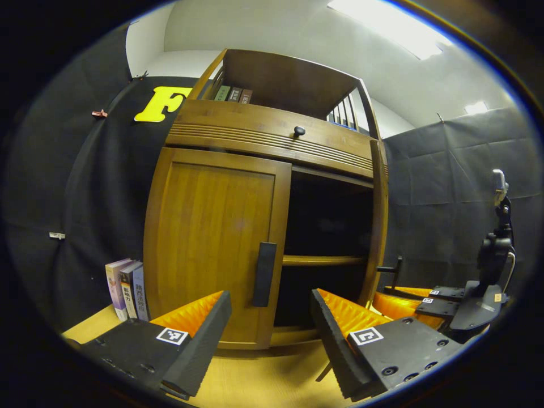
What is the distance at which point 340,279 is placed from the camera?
1.893 feet

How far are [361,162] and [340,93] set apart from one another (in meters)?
0.556

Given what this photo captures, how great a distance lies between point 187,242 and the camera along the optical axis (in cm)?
31.8

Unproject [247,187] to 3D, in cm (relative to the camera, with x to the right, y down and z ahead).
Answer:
(-4.9, -3.8, 35.8)

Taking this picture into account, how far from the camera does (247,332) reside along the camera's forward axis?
1.054 feet

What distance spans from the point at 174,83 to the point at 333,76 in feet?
2.944

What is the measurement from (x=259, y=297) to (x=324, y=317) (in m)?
0.247

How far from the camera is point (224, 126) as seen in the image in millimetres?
360

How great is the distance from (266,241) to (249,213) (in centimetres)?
7.2

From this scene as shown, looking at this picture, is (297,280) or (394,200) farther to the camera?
(394,200)

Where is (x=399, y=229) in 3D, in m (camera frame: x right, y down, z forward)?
(0.877, 0.192, 1.017)

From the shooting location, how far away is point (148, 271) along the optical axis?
281 millimetres

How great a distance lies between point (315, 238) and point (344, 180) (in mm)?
405

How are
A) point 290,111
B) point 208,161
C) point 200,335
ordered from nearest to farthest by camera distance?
point 200,335 < point 208,161 < point 290,111

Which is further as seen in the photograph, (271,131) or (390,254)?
(390,254)

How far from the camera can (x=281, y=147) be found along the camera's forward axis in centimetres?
38.1

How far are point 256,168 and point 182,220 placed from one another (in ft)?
0.626

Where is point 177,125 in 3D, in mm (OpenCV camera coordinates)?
(-213, -202, 334)

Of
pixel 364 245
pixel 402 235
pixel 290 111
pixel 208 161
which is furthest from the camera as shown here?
pixel 402 235

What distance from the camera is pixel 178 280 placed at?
0.989 feet

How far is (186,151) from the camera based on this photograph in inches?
13.05

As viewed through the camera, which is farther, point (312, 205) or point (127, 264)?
point (312, 205)

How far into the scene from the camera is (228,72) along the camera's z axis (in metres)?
0.593
